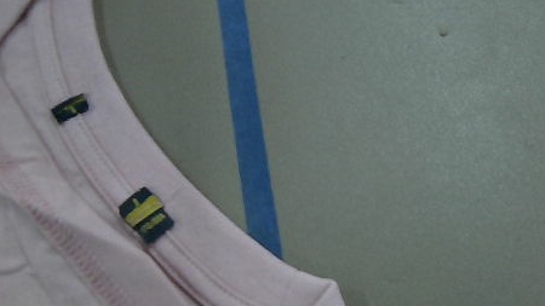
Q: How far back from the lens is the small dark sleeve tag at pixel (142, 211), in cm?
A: approximately 18.2 centimeters
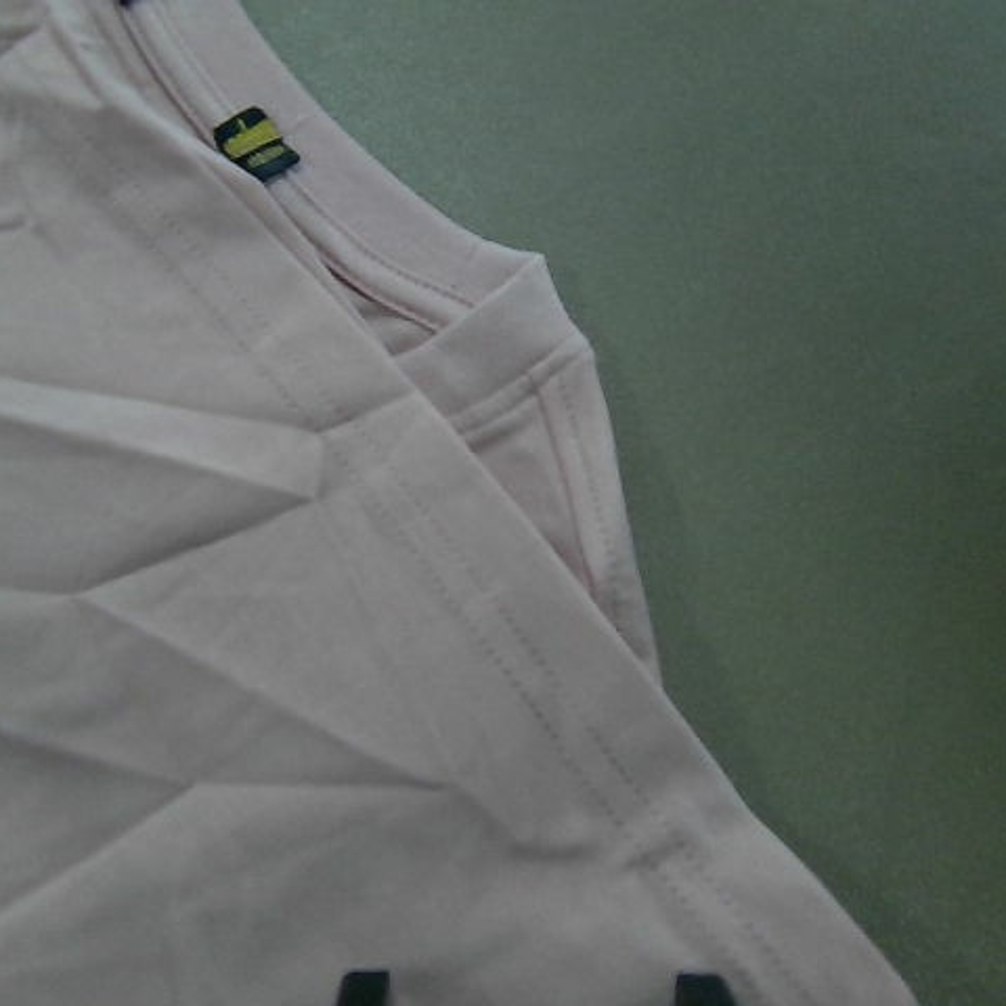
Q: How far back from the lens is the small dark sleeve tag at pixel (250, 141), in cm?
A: approximately 20.4 centimeters
